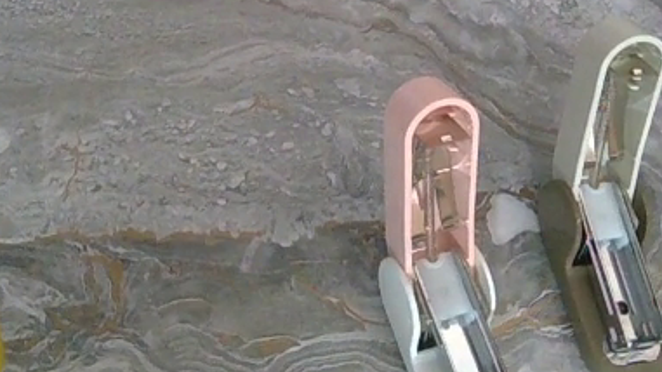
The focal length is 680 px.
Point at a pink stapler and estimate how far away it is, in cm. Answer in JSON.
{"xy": [435, 277], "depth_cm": 20.2}
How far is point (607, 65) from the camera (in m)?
0.197
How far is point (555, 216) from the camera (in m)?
0.228
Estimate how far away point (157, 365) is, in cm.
19.8
